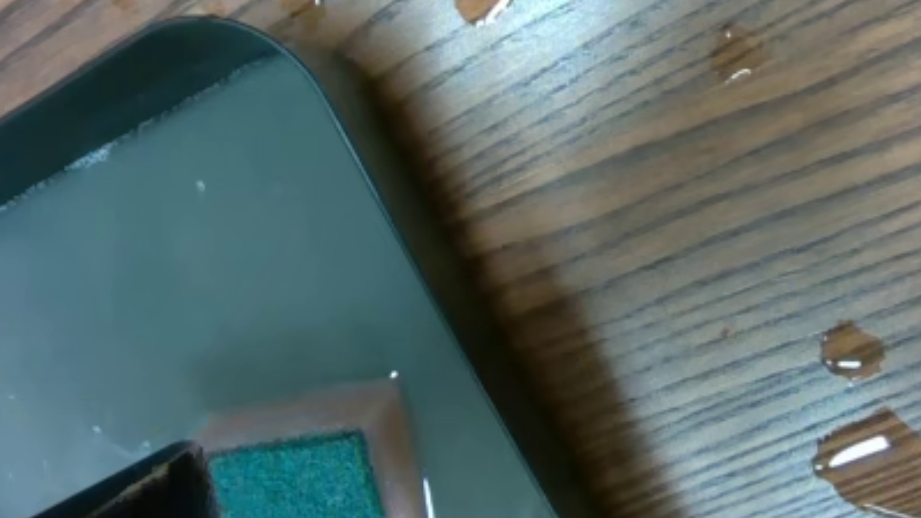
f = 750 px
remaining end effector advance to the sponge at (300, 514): 6.6 cm.
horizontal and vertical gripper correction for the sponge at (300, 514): 6.8 cm to the left / 7.5 cm down.
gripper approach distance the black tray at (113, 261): 9.7 cm.
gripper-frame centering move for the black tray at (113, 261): 11.9 cm to the left / 2.1 cm down.
